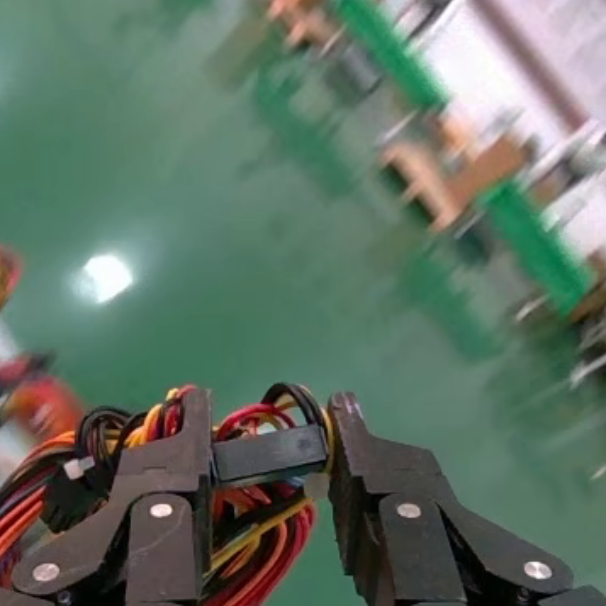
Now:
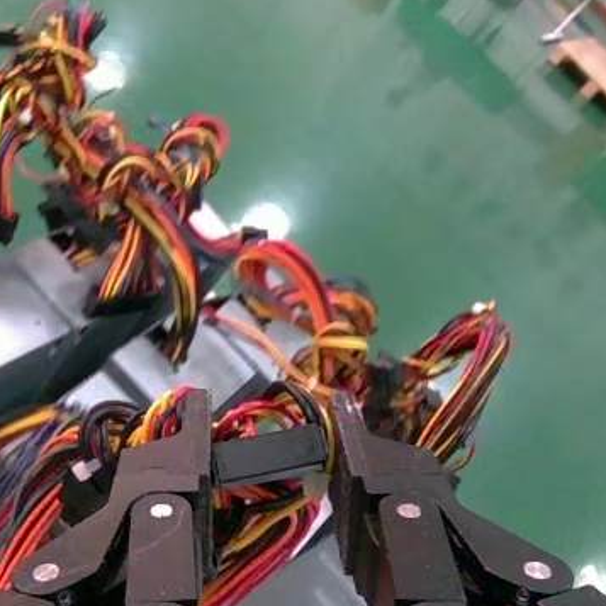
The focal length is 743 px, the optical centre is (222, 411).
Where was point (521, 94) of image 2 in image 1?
[356, 185]
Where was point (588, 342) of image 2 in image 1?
[394, 420]
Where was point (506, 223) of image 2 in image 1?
[331, 303]
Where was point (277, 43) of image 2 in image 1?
[132, 108]
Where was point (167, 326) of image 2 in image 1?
out of view
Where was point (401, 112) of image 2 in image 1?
[244, 190]
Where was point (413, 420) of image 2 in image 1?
hidden
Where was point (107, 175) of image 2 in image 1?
out of view
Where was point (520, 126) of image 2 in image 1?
[351, 215]
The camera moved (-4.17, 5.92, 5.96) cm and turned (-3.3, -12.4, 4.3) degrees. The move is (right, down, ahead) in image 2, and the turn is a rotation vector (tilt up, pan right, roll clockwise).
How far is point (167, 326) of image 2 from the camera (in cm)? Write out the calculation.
Match in image 1: out of view, so can't triangulate
Depth ~ 46.0 cm
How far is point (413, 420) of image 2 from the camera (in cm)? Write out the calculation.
Match in image 1: hidden, so can't triangulate
Depth ~ 44.2 cm
